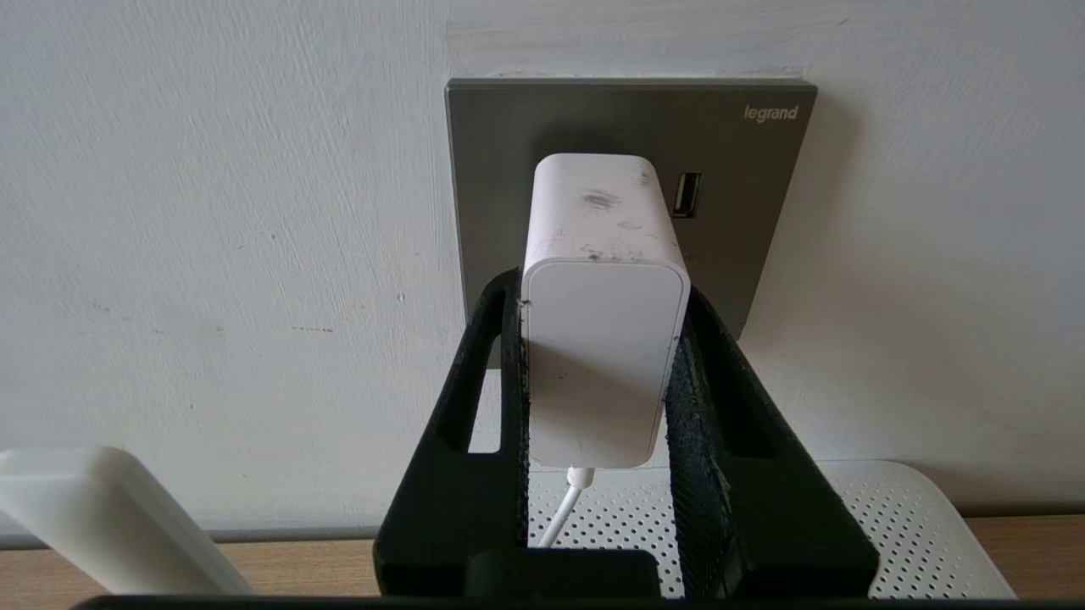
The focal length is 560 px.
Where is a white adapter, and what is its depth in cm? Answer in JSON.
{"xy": [604, 286], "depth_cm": 9.6}
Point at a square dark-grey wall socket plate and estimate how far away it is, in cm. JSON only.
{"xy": [717, 128], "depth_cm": 13.0}
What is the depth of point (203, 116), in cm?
13.4
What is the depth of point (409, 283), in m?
0.17
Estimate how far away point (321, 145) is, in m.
0.14
